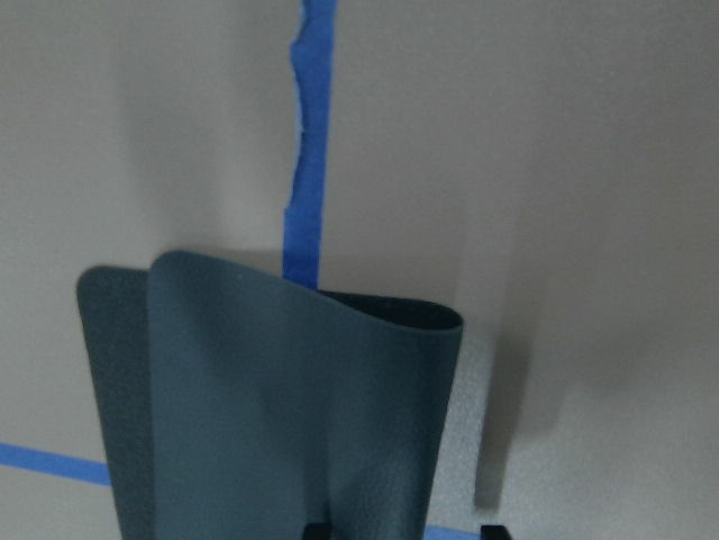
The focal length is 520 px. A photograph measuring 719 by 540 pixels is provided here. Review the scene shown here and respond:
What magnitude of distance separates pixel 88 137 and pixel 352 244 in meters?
0.075

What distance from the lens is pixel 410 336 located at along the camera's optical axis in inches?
5.05

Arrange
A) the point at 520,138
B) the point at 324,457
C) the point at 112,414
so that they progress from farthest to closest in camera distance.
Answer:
the point at 112,414
the point at 324,457
the point at 520,138

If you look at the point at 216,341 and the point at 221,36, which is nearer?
the point at 221,36

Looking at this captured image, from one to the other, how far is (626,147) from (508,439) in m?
0.087

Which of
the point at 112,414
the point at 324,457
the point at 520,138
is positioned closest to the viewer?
the point at 520,138

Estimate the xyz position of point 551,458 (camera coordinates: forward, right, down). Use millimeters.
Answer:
(153, 57, 56)

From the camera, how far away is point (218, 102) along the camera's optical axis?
0.128m

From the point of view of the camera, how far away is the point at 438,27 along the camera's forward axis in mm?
115

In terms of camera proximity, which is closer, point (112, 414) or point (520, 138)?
point (520, 138)

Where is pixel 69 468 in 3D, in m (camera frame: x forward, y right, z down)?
(0.186, -0.105, 0.072)

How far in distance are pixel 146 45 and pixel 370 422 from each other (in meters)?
0.109

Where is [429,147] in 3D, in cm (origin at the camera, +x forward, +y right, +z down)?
(12.5, 1.7, -2.9)

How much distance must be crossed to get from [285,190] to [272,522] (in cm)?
10.0

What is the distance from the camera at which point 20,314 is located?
163 millimetres

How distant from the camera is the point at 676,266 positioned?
0.415ft

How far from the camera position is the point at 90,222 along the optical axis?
0.481 feet

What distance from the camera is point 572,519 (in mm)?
161

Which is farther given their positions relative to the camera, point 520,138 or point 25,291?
point 25,291

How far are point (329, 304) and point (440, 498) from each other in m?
0.079

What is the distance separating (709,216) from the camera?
0.121 meters

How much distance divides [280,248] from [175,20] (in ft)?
0.198

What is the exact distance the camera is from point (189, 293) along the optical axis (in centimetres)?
14.7
